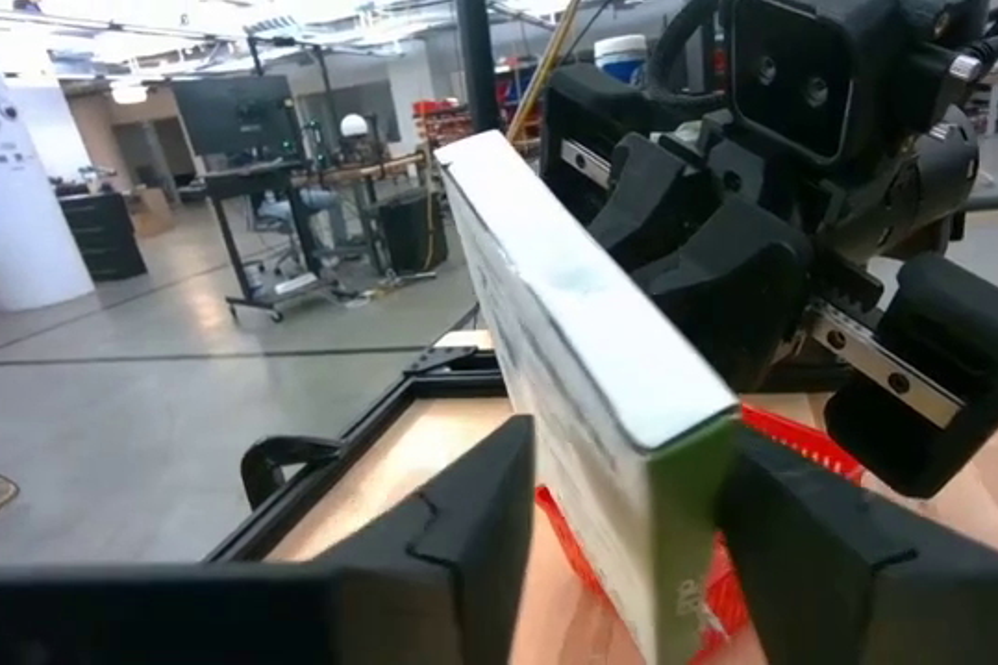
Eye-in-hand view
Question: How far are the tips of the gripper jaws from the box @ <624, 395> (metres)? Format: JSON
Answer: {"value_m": 0.03}

